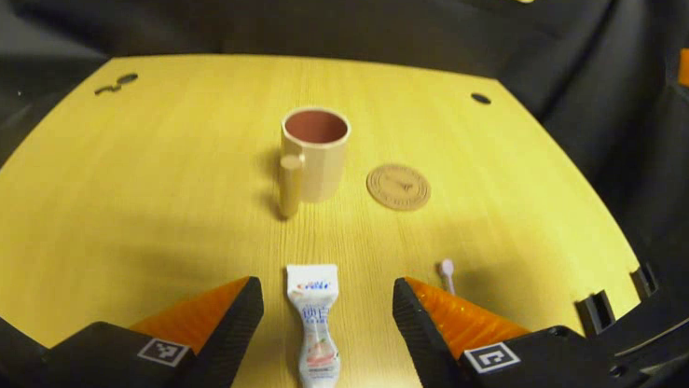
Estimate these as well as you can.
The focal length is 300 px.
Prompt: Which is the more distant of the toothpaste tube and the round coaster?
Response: the round coaster

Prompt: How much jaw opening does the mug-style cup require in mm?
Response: 68 millimeters

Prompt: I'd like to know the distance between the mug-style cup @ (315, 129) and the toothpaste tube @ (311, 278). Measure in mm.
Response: 200 millimeters

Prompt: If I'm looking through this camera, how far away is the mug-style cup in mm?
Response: 368 millimeters

